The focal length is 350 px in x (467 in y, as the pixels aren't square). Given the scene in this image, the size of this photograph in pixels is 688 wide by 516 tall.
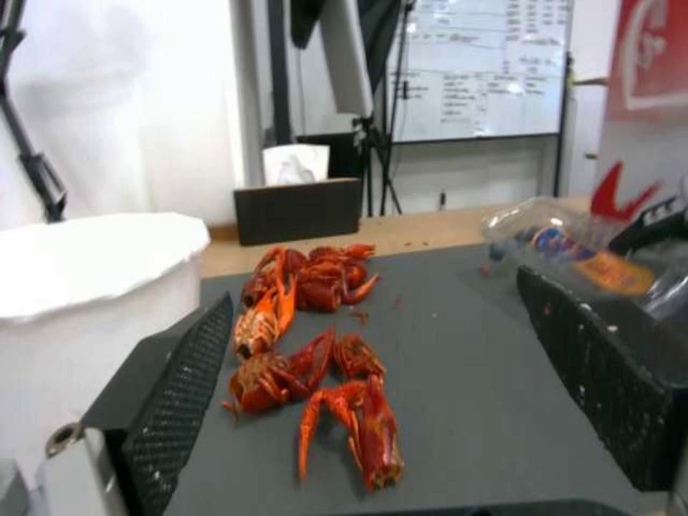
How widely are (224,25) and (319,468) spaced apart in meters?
0.645

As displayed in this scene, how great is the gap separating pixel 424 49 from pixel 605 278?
247.5cm

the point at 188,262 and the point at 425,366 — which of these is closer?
the point at 188,262

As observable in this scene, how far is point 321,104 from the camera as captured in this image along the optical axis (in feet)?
8.560

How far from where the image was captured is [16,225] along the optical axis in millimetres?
646

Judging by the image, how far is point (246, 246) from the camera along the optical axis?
63.3 cm

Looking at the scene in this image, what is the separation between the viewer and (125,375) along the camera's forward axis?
0.081m

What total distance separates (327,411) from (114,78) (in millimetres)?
648

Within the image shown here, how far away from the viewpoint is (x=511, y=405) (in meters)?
0.248

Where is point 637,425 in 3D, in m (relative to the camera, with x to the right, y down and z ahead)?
(0.060, 0.025, 0.071)

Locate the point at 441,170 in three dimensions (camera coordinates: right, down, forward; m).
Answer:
(0.831, -0.574, 2.961)

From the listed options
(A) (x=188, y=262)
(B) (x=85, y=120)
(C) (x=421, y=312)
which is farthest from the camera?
(B) (x=85, y=120)

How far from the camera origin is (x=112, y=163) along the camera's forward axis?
660 mm

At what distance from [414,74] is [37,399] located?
2.649 meters

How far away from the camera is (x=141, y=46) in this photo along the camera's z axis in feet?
2.062

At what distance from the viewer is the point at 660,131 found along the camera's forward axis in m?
0.429

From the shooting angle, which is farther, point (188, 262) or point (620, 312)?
point (188, 262)

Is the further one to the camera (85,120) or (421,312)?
(85,120)

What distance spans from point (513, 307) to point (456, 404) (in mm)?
162

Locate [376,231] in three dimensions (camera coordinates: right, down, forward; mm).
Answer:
(64, -42, 670)

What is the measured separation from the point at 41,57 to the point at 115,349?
0.634 m

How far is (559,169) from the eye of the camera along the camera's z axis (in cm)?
294.4

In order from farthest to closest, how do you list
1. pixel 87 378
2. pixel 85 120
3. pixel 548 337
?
pixel 85 120 > pixel 87 378 > pixel 548 337
